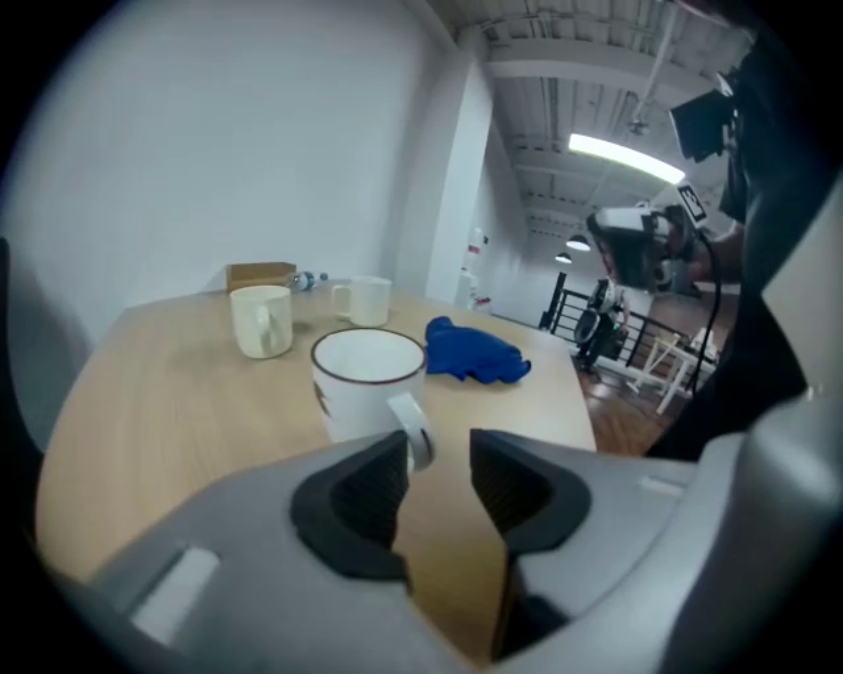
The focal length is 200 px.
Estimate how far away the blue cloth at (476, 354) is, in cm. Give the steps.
Physical span ≈ 6.9 cm
Edges: (472, 375), (482, 330)
Span in pixels = √((482 - 472)² + (375 - 330)²) = 46 px
Depth = focal length · physical span / span in pixels = 200 · 6.9 / 46 = 30.0 cm
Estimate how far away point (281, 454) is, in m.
0.131
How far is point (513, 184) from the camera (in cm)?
268.4
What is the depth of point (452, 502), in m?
0.123
